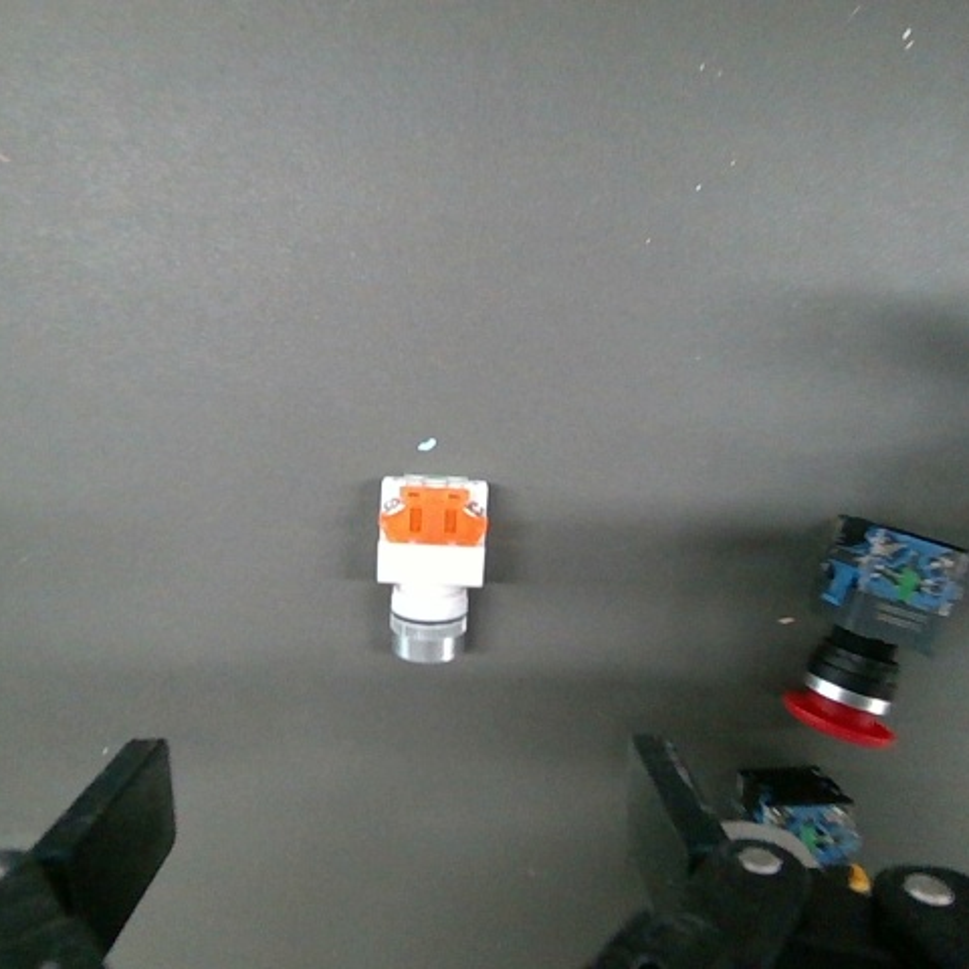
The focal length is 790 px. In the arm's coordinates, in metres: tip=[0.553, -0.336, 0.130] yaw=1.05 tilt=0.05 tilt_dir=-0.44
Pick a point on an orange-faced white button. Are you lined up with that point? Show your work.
Orange-faced white button: at (431, 566)
Where the gripper would land: (421, 628)
Gap right in the image ≈ 0.003 m
Gap up in the image ≈ 0.023 m
Image right, in the arm's axes = (cos(yaw), sin(yaw)) = (cos(1.05), sin(1.05)) = (0.498, 0.867)
Image up, in the arm's axes = (-sin(yaw), cos(yaw)) = (-0.867, 0.498)
Move = gap right · image right + gap up · image up = 0.003 · (0.498, 0.867) + 0.023 · (-0.867, 0.498) = (-0.018, 0.014) m
Target = tip + move = (0.553, -0.336) + (-0.018, 0.014) = (0.535, -0.322) m
Length of the move = √((-0.018)² + 0.014²) = 0.023 m
Lined up (within 0.02 m)? 0.023 ≥ 0.02, so no
